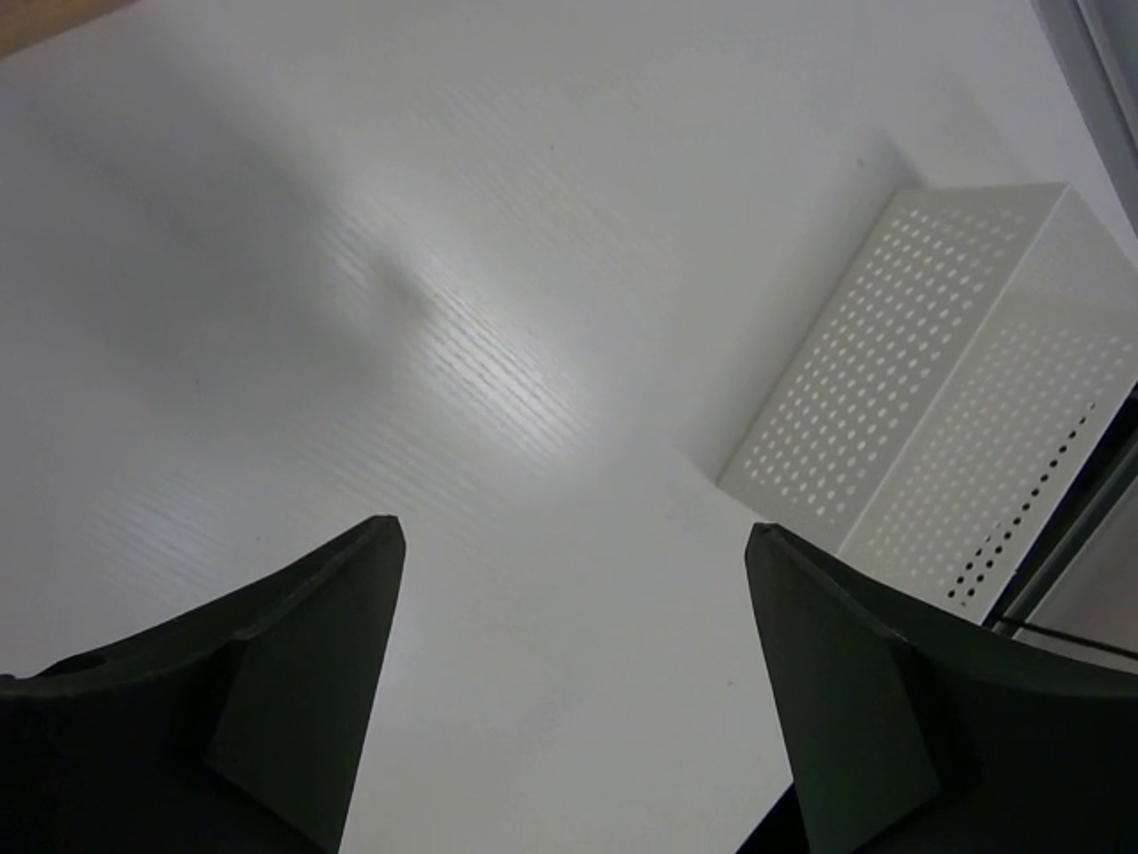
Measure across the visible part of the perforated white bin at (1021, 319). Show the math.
Actual size ≈ 15.8 cm
Edge pixels: (830, 299), (1085, 458)
Apparent size = √((1085 - 830)² + (458 - 299)²) = 301 px
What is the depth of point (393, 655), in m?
0.357
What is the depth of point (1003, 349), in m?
0.430
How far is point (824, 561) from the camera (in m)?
0.114
